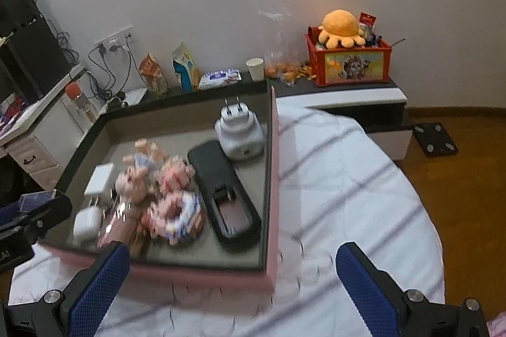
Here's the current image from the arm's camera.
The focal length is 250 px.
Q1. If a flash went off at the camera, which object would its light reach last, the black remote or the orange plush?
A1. the orange plush

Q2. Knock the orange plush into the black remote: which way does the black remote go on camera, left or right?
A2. left

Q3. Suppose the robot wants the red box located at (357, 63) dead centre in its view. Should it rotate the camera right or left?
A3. right

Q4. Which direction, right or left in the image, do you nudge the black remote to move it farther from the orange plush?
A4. left

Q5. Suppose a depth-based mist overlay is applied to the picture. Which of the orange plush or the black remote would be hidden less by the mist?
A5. the black remote

